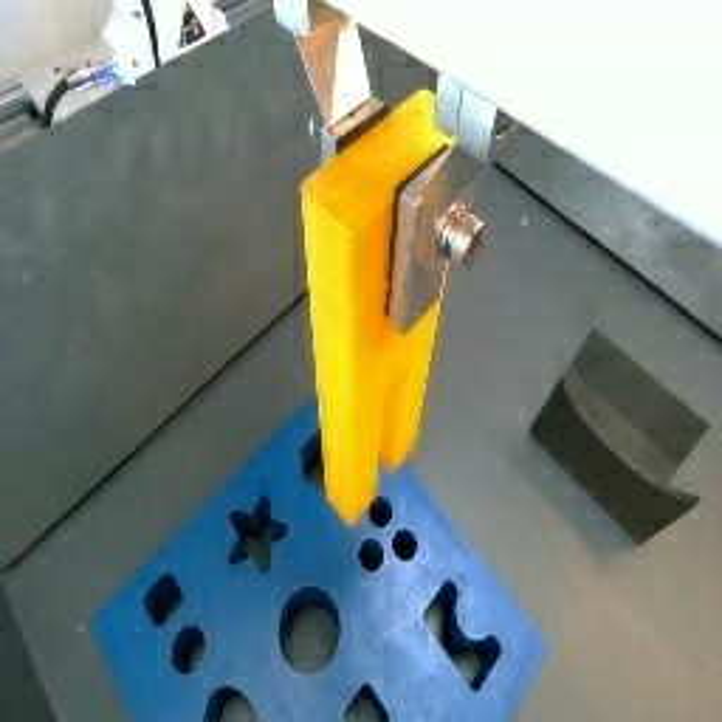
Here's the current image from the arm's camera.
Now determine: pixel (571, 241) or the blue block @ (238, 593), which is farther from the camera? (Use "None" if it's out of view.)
Pixel (571, 241) is the more distant one.

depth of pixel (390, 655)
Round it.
30 centimeters or so.

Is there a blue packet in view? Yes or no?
No.

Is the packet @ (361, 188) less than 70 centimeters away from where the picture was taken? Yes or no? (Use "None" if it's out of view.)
None

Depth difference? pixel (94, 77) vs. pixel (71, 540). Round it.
About 25 centimeters further away.

